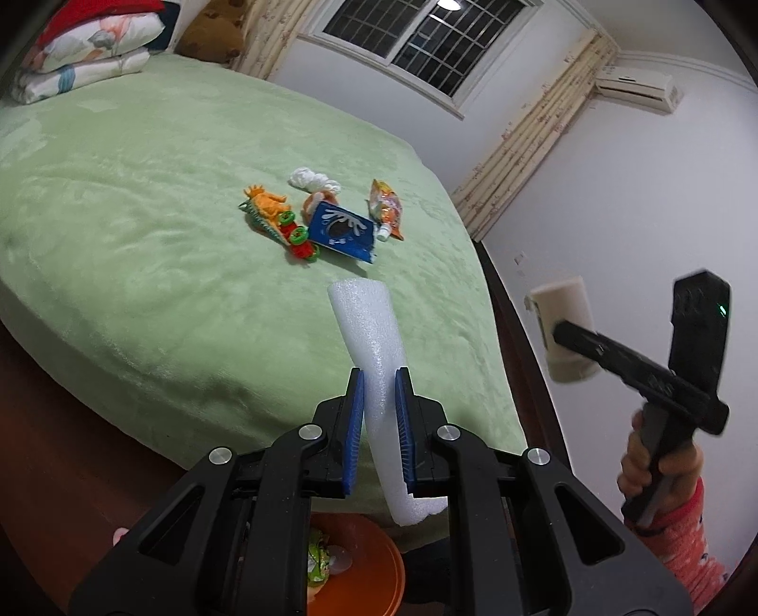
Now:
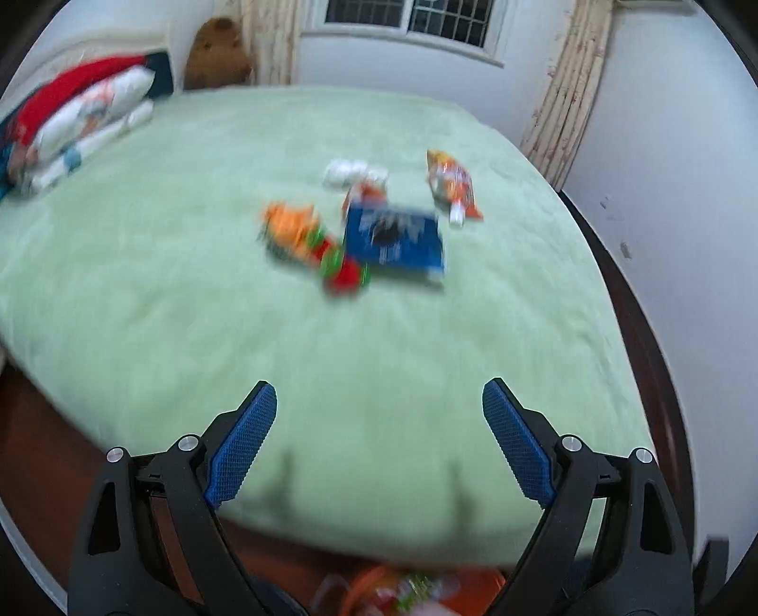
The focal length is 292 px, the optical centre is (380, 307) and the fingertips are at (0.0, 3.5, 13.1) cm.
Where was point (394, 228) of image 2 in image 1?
[346, 223]
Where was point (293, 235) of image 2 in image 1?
[270, 212]
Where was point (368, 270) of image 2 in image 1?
[319, 250]
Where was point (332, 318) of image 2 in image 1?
[291, 274]
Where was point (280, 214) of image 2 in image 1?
[262, 195]
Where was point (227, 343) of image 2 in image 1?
[214, 270]
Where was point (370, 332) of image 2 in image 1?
[316, 289]
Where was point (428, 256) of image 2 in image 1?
[360, 251]
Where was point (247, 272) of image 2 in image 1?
[231, 227]
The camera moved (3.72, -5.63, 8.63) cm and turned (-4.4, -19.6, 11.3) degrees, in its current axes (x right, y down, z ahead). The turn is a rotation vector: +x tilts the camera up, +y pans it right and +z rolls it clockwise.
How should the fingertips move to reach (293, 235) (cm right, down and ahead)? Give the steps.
Match in image 1: (270, 212)
Lens distortion: too large to triangulate
Depth by eye ~ 24.1 cm
Right of the camera ~ -7.7 cm
Down from the camera ~ -6.3 cm
From the fingertips = (right, down, depth) - fingertips = (-7.7, -6.3, 24.1) - (0.0, 3.5, 13.1) = (-7.7, -9.8, 11.0) cm
Between the fingers? no
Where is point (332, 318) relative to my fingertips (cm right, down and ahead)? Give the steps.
Match in image 1: (291, 274)
Lens distortion: small
Without the rotation = (291, 274) rotated by (4.4, 19.6, -11.3) degrees = (386, 261)
Shift in y = 261 - 318 = -57 px
Pixels from centre = 261 - 307 = -46 px
Depth = (focal length * move down - pixels from centre * move ahead) / shift = (292 * (-5.63) - (-46) * 8.63) / (-57) = (-1643.96 - (-396.98)) / (-57) = -1246.98 / (-57) = 21.9 cm
Right of the camera = (x - centre x) * depth / focal length = (332 - 380) * 21.9 / 292 = -3.6 cm
Down from the camera = (y - centre y) * depth / focal length = (318 - 307) * 21.9 / 292 = 0.8 cm
From the fingertips = (right, down, depth) - fingertips = (-3.6, 0.8, 21.9) - (0.0, 3.5, 13.1) = (-3.6, -2.7, 8.8) cm
Between the fingers? no
